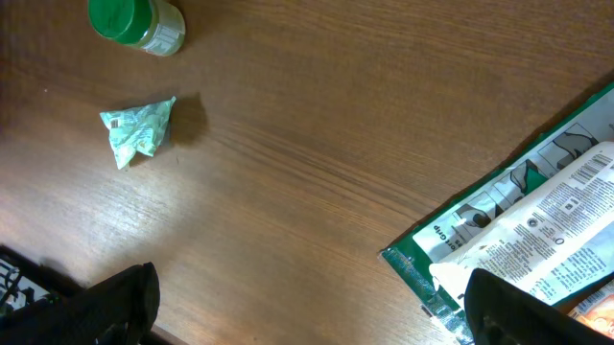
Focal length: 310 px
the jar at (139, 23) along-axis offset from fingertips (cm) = 29
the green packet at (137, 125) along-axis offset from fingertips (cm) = 31
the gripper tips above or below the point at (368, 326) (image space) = above
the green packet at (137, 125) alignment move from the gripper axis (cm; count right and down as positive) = -22, 4
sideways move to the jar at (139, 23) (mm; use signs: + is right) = -179
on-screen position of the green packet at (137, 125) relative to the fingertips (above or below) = above
